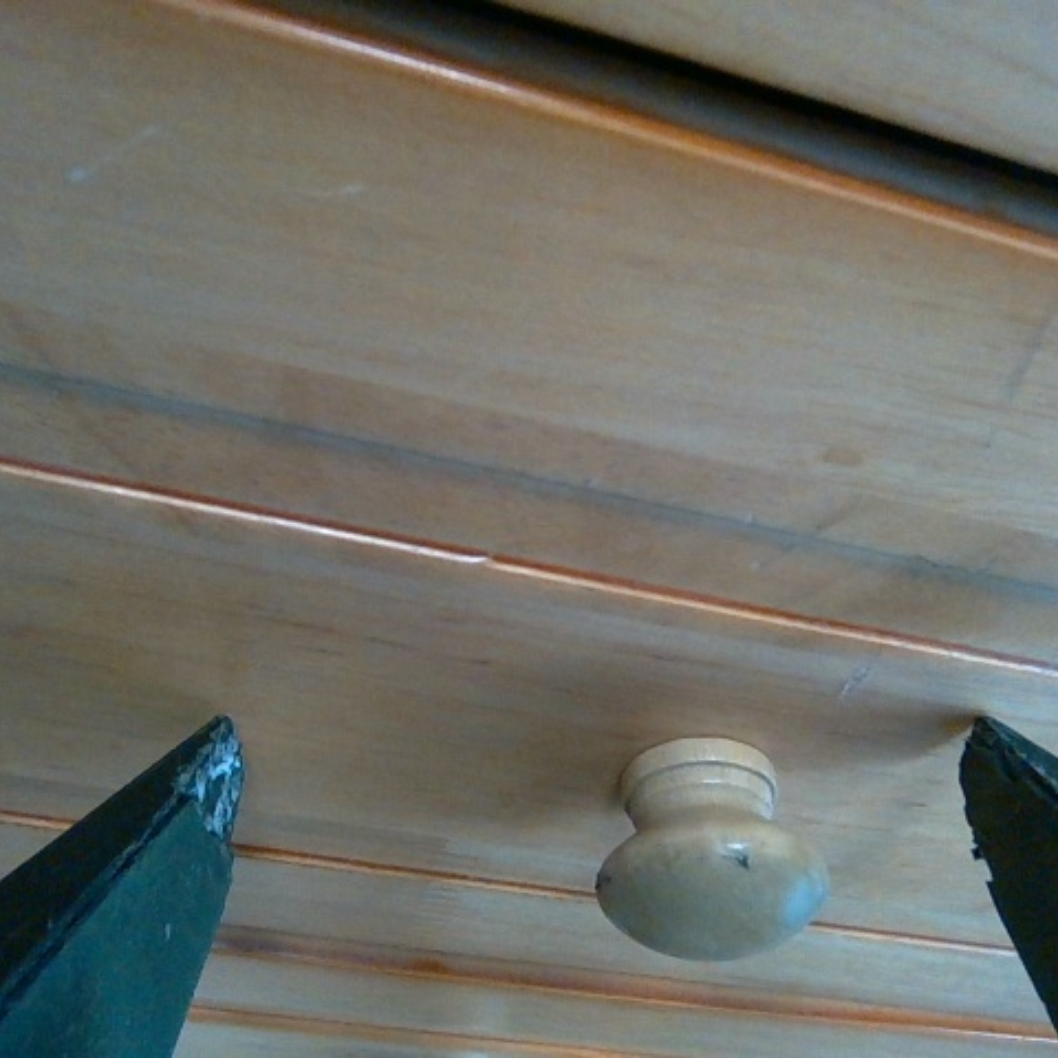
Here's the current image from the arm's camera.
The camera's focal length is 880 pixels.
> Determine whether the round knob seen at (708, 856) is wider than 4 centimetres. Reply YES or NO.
NO
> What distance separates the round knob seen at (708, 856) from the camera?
~9.0 centimetres
